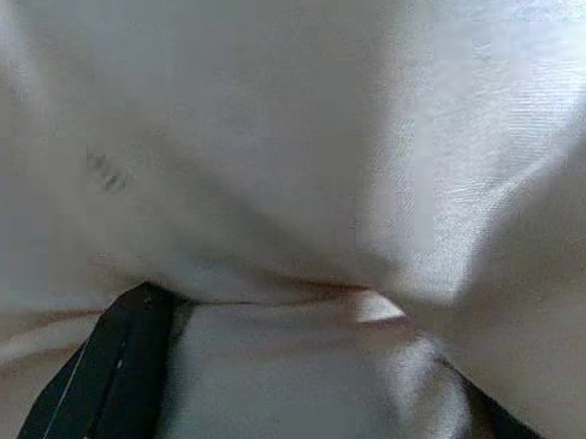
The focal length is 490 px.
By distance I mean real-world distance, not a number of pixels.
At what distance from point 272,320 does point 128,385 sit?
0.089 ft

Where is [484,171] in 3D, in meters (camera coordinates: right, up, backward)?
(0.025, 0.006, -0.064)

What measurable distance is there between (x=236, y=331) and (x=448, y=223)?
0.04m

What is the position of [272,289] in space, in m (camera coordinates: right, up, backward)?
(-0.004, -0.013, -0.089)

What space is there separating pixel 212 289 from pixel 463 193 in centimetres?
4.9

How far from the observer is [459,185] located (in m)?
0.07

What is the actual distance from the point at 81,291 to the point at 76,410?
0.04 meters

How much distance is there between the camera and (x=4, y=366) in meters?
0.10

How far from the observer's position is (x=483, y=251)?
0.224 ft

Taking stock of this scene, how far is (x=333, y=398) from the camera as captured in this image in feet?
0.26

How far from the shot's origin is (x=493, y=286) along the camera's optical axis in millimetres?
72

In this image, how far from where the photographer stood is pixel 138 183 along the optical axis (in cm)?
8.3

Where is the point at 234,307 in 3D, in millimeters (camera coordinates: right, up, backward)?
(-11, -17, -91)

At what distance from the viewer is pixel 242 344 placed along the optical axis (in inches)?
3.36

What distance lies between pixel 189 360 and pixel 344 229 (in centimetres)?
3.7

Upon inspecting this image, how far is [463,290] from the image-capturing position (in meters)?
0.07

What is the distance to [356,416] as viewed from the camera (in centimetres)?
7.6

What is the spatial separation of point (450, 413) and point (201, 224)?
0.05 m
